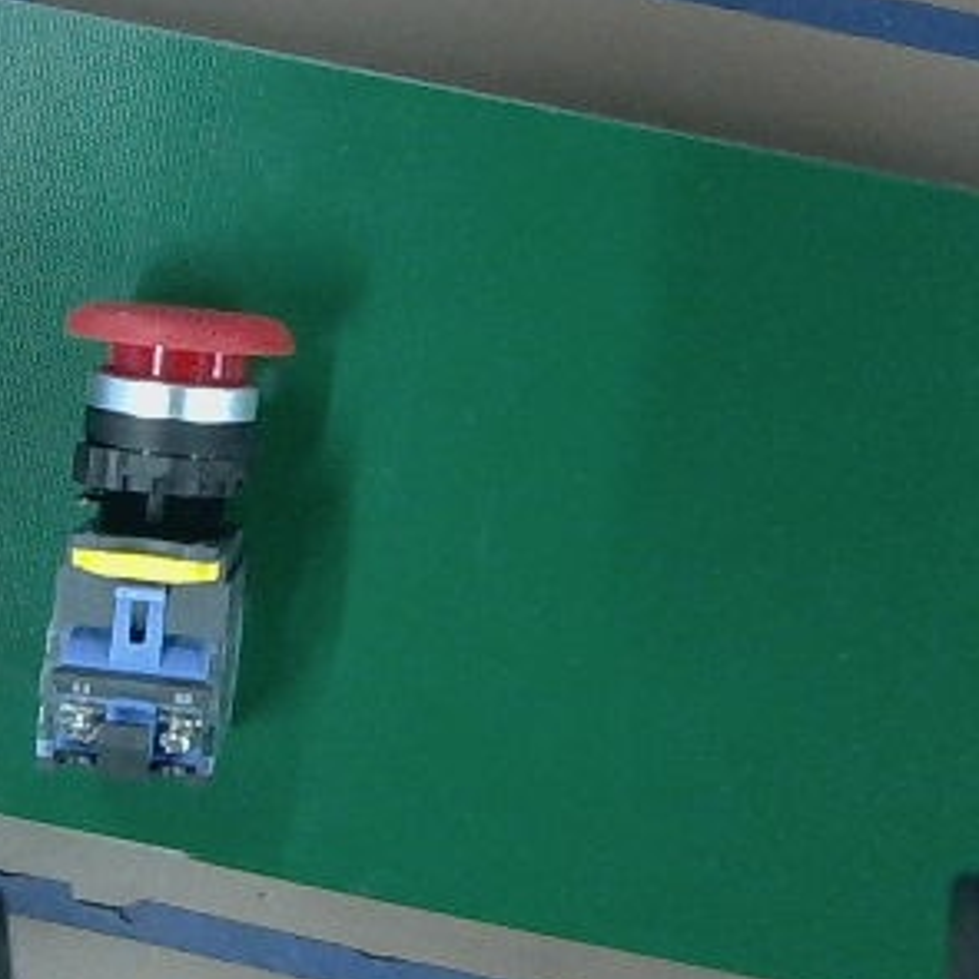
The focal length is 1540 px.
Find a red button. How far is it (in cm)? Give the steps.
Location: (164, 545)
Edges: (140, 776), (183, 307)
Apparent size = sqrt((183 - 140)^2 + (776 - 307)^2) = 471 px
Actual size ≈ 8.3 cm
Depth = focal length * actual size / apparent size = 1540 * 8.3 / 471 = 27.1 cm
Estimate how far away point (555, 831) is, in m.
0.286
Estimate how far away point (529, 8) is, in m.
0.345
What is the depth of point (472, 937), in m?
0.362
